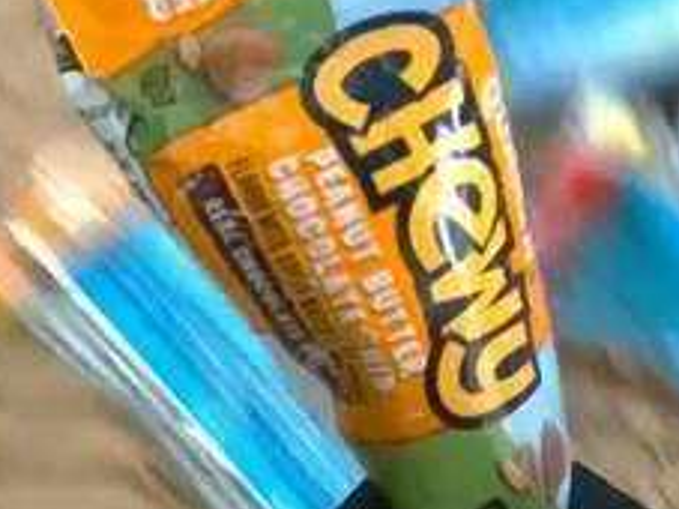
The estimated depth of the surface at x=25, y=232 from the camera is 7.7 inches.
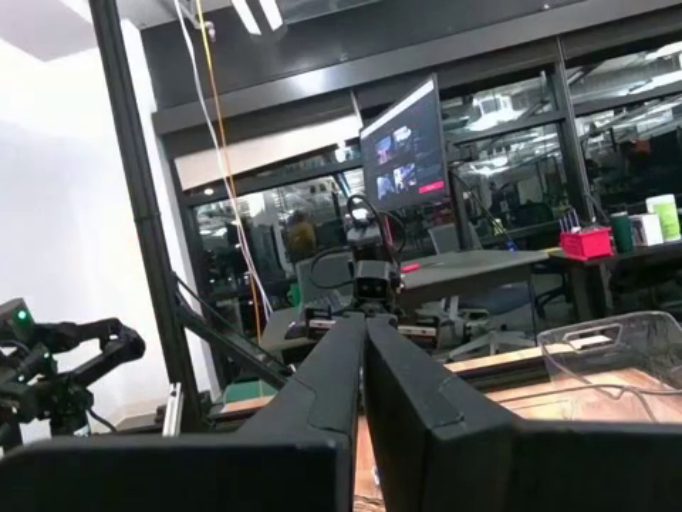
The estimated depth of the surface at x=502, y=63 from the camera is 135.3 inches.
